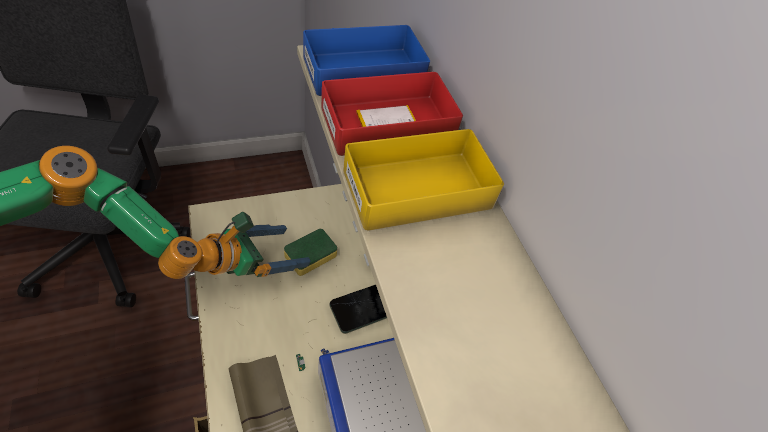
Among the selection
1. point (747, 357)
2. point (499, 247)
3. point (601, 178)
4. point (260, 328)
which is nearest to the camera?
point (747, 357)

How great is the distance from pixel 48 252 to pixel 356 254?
1371mm

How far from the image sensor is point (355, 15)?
1.17m

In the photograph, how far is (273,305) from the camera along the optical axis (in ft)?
3.10

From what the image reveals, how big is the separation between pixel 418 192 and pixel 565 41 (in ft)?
0.85

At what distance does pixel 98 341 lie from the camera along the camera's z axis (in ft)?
5.22

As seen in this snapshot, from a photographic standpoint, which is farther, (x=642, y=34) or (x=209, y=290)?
(x=209, y=290)

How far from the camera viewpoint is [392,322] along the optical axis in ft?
1.77

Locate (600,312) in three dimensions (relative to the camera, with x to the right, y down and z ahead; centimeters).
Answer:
(22.7, 10.1, 50.9)

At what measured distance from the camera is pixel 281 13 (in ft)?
5.70

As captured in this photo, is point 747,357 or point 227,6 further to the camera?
point 227,6

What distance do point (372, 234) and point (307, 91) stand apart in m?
1.49

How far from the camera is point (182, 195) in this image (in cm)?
200.9

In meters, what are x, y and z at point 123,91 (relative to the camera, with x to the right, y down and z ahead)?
(-0.804, -0.384, 1.501)

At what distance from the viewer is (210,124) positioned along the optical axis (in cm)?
201.7

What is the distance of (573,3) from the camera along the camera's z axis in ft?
1.56

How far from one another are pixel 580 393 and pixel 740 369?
172mm

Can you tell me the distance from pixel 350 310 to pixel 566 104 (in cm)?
59.1

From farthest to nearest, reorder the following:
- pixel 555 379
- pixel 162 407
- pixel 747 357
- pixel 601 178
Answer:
1. pixel 162 407
2. pixel 555 379
3. pixel 601 178
4. pixel 747 357

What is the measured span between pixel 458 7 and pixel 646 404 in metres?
0.55

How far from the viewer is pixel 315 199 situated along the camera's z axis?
112.4 cm

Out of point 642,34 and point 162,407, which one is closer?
point 642,34

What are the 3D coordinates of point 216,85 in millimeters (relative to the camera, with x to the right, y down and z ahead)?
(-649, -506, 1884)
